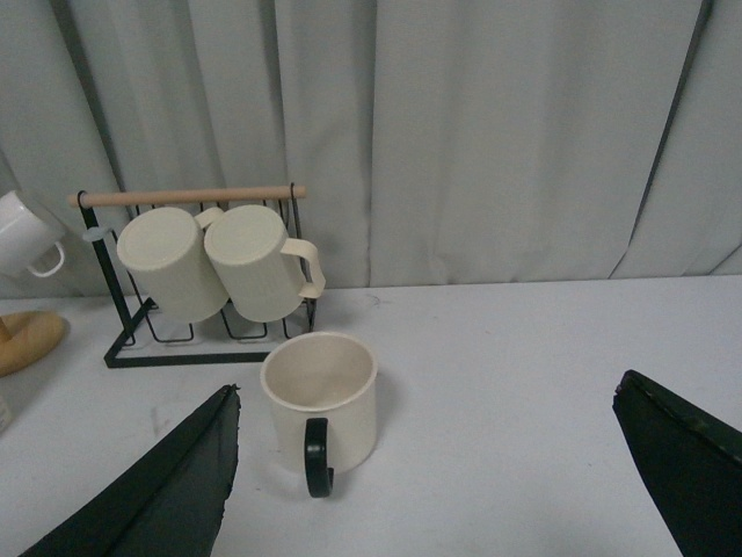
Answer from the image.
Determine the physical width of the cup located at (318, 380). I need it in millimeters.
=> Something like 79 mm.
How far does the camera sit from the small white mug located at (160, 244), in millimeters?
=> It's roughly 413 mm from the lens.
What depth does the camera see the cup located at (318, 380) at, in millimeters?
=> Estimated at 438 mm.
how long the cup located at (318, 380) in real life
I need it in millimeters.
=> around 119 mm
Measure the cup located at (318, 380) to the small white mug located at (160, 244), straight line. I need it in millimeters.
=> Best guess: 190 mm.
